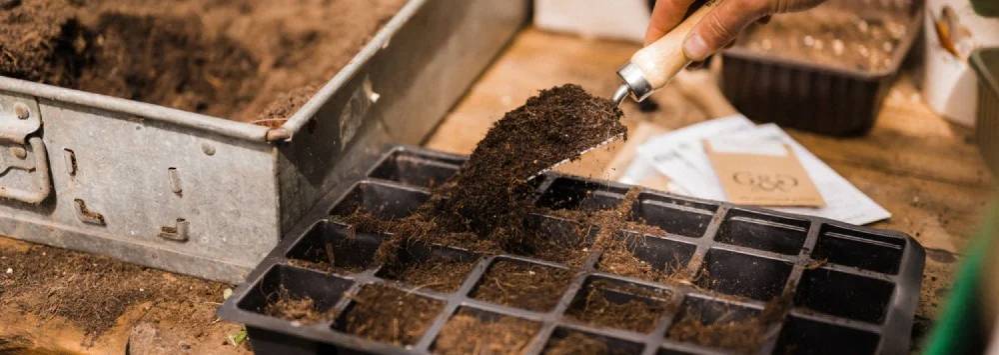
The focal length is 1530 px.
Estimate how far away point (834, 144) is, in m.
0.972
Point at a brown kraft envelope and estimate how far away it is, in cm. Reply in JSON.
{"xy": [764, 179], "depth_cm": 89.8}
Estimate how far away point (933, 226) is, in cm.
88.4
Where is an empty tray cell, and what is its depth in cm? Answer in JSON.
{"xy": [296, 295], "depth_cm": 77.0}
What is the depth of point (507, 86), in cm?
104.8
